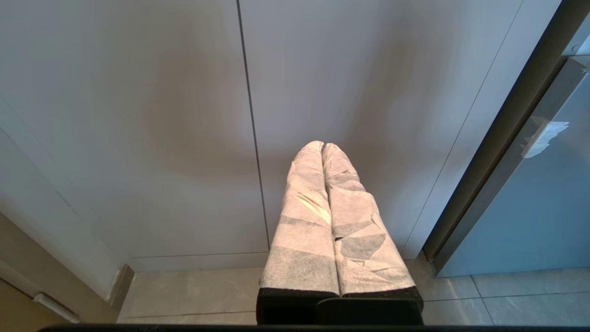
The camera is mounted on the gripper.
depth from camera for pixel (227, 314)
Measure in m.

The camera is separated from pixel (227, 314) by 1.007 meters.

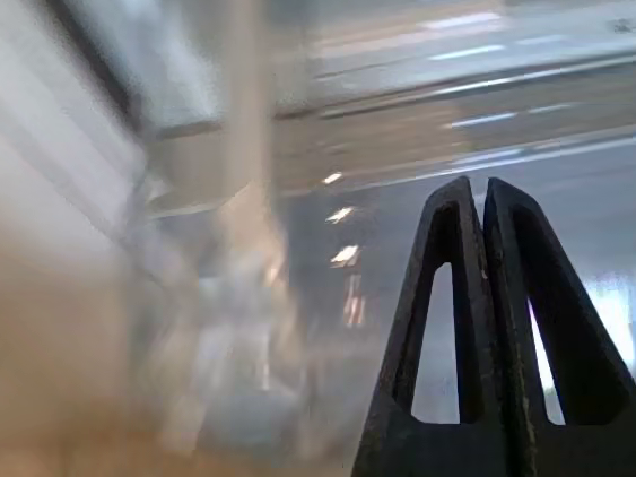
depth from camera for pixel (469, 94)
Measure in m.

The camera is separated from pixel (469, 94) by 0.503 meters.

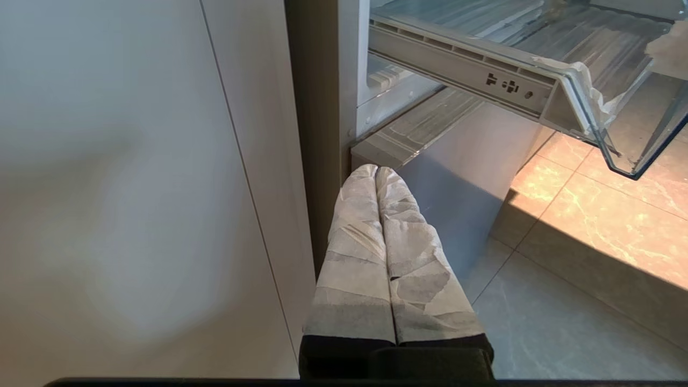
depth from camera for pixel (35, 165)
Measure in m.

The camera is separated from pixel (35, 165) by 0.204 meters.

